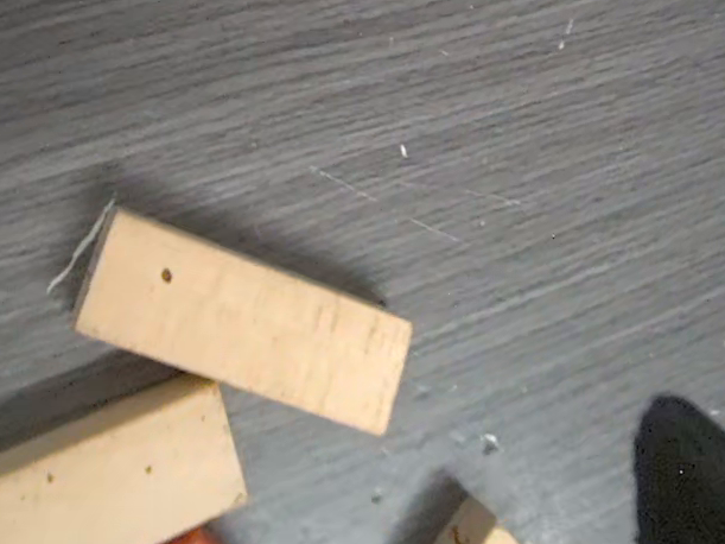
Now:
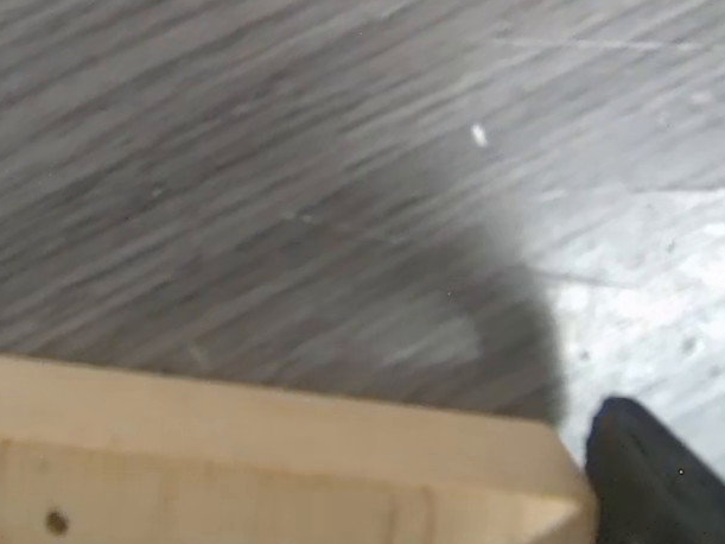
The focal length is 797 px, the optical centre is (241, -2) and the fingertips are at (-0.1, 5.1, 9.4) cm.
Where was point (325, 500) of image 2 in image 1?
[292, 294]
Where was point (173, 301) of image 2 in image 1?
[251, 202]
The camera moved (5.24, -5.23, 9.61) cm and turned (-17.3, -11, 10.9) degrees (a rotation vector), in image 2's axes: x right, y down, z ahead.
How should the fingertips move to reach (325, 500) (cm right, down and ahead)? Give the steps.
Match in image 1: (292, 294)
Lens distortion: small
With the camera's turn undone = (292, 294) rotated by (17.3, 11, -10.9) degrees = (474, 18)
Shift in y = 18 - 500 = -482 px
Pixels from centre = 18 - (-2) = 20 px
Depth = (focal length * move down - pixels from centre * move ahead) / shift = (797 * (-5.23) - 20 * 9.61) / (-482) = (-4168.31 - 192.2) / (-482) = -4360.51 / (-482) = 9.0 cm
Right of the camera ≈ 1.0 cm
Down from the camera ≈ 5.3 cm
Offset = (right, down, depth) - fingertips = (1.0, 5.3, 9.0) - (-0.1, 5.1, 9.4) = (1.1, 0.2, -0.4) cm
Between the fingers? yes
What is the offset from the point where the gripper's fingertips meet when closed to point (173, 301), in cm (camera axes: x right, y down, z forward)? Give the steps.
Match in image 1: (251, 202)
Lens distortion: small
With the camera's turn undone = (251, 202) rotated by (17.3, 11, -10.9) degrees = (420, -61)
Shift in y = -61 - 301 = -362 px
Pixels from centre = -61 - (-2) = -59 px
Depth = (focal length * move down - pixels from centre * move ahead) / shift = (797 * (-5.23) - (-59) * 9.61) / (-362) = (-4168.31 - (-566.99)) / (-362) = -3601.32 / (-362) = 9.9 cm
Right of the camera ≈ -0.8 cm
Down from the camera ≈ 3.5 cm
Offset = (right, down, depth) - fingertips = (-0.8, 3.5, 9.9) - (-0.1, 5.1, 9.4) = (-0.7, -1.6, 0.5) cm
Between the fingers? maybe
